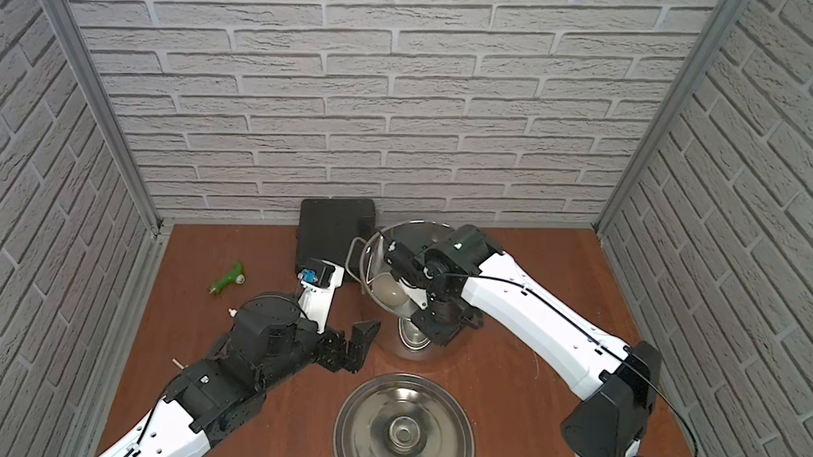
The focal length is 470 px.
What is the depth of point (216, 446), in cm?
51.5
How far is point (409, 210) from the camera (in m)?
1.241
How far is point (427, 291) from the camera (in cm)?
63.5
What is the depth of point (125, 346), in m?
1.024
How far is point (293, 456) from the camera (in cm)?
86.2
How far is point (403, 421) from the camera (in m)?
0.862
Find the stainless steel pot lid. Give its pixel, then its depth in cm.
(405, 443), 85.8 cm
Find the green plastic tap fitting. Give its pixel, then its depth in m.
(235, 274), 1.107 m
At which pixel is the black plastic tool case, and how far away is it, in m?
(327, 229), 1.153 m
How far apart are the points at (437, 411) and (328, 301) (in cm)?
42.0
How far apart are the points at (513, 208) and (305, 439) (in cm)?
78.5
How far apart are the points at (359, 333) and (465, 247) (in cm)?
17.7
